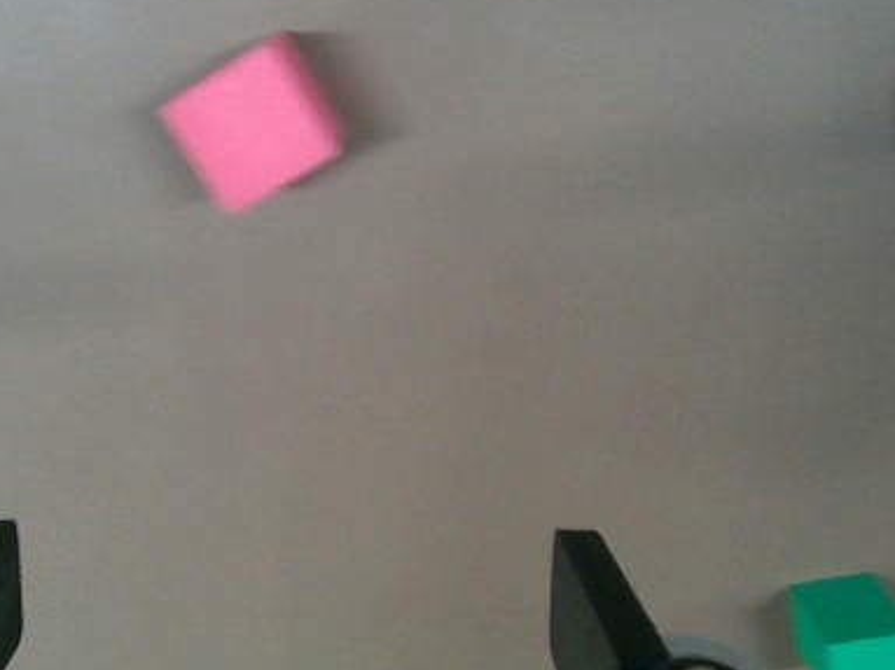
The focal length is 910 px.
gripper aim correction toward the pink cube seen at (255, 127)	left: 30 millimetres / up: 90 millimetres
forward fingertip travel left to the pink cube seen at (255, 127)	258 millimetres
